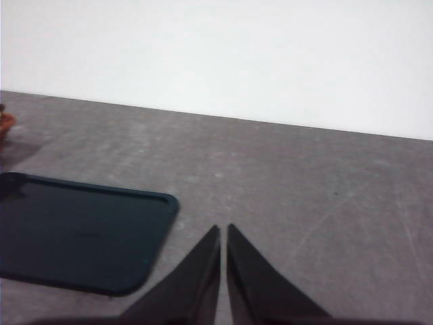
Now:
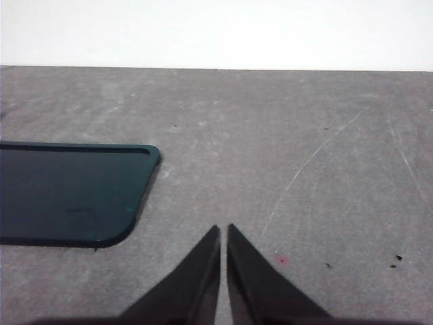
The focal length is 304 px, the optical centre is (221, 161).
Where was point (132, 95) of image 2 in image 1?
[157, 138]
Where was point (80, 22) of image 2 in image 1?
[118, 65]
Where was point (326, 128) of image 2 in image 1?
[336, 193]
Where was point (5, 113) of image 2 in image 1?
[39, 146]
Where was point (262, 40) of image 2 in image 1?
[282, 97]
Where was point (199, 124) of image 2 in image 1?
[216, 175]
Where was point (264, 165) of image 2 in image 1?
[274, 226]
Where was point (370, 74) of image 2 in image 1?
[383, 139]
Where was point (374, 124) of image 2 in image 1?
[383, 194]
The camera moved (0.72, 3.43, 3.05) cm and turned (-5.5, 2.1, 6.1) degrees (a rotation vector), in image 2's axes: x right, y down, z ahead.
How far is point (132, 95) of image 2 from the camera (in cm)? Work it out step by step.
Match in image 1: (157, 138)
Lens distortion: small
With the camera's turn undone = (157, 138) rotated by (5.5, -2.1, -6.1) degrees = (141, 116)
Shift in y = 116 - 95 = 21 px
Pixels from centre = 116 - 161 = -45 px
Depth = (focal length * move down - pixels from centre * move ahead) / shift = (304 * 3.43 - (-45) * 3.05) / 21 = (1042.72 - (-137.25)) / 21 = 1179.97 / 21 = 56.2 cm
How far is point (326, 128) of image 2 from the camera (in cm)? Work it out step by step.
Match in image 1: (336, 193)
Lens distortion: small
With the camera's turn undone = (336, 193) rotated by (5.5, -2.1, -6.1) degrees = (324, 152)
Shift in y = 152 - 128 = 24 px
Pixels from centre = 152 - 161 = -9 px
Depth = (focal length * move down - pixels from centre * move ahead) / shift = (304 * 3.43 - (-9) * 3.05) / 24 = (1042.72 - (-27.45)) / 24 = 1070.17 / 24 = 44.6 cm
